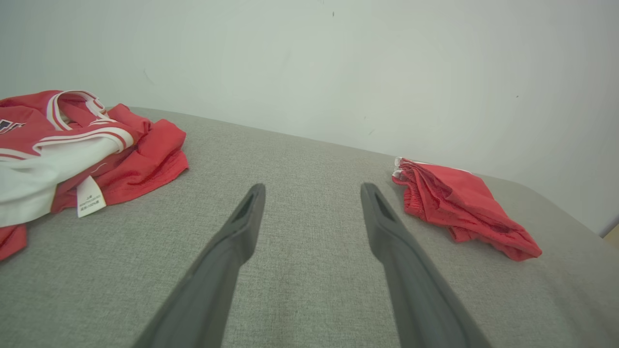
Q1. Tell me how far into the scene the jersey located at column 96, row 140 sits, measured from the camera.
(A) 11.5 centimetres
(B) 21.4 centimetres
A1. B

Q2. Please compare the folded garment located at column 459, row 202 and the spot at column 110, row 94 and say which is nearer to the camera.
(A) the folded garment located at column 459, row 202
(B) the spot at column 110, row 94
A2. A

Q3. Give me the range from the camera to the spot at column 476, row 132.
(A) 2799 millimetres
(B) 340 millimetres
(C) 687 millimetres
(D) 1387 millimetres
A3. C

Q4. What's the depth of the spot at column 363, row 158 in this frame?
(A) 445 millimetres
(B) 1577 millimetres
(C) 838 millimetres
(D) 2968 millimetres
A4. A

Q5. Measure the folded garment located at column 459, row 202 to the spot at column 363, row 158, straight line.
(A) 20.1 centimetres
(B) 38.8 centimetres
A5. A

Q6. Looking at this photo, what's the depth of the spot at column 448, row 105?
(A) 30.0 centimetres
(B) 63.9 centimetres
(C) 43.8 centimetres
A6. B

